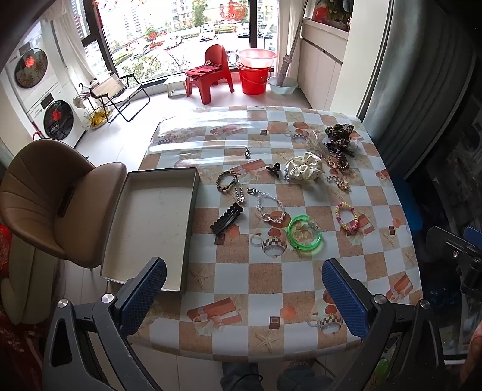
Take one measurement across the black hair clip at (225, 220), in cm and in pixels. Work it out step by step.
True size ≈ 8.1 cm
Edges: (213, 232), (240, 206)
Apparent size = √((240 − 213)² + (232 − 206)²) = 37 px
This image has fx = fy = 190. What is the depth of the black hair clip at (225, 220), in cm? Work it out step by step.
Distance = focal length × true size ÷ apparent size = 190 × 8.1 ÷ 37 = 41.6 cm
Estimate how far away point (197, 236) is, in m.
0.39
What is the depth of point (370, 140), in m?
0.54
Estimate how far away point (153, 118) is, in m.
1.58
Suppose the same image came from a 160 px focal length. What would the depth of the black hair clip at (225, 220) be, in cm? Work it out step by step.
Distance = focal length × true size ÷ apparent size = 160 × 8.1 ÷ 37 = 35.0 cm
